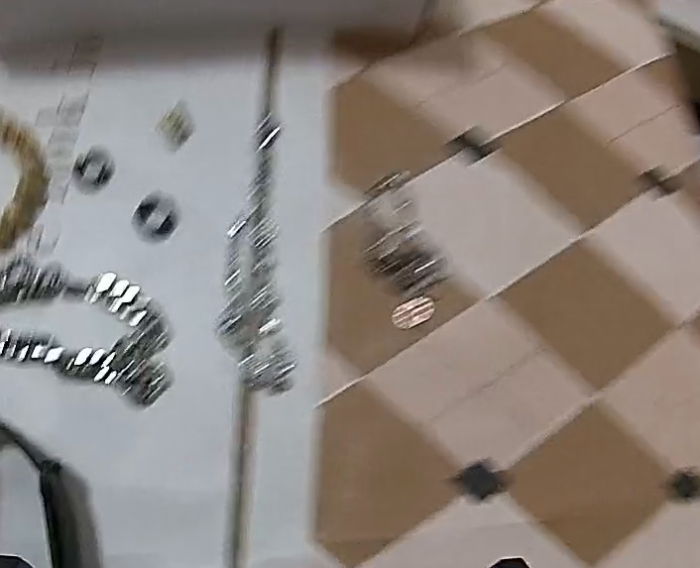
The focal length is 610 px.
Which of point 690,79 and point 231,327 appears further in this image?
point 690,79

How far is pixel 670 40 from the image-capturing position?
26.00 inches

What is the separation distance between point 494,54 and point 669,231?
0.331ft

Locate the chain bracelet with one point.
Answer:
(75, 330)

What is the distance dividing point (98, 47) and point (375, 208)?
0.130m

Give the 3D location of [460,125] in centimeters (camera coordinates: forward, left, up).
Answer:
(22.8, -4.3, 6.1)

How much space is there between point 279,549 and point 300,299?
0.258 feet

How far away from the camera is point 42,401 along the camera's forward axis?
174 millimetres

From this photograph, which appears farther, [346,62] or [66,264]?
[346,62]

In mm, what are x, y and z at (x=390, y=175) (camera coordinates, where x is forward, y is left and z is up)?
(216, -15, 39)

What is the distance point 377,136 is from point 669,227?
123 mm

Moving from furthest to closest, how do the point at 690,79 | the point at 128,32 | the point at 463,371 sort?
the point at 690,79 > the point at 128,32 > the point at 463,371

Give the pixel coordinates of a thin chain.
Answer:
[259,261]

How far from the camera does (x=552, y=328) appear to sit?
205 millimetres

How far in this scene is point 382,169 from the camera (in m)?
0.216

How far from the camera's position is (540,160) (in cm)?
22.7

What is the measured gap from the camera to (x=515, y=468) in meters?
0.187

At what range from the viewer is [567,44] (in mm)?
253

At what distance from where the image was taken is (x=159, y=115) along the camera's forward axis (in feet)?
0.701
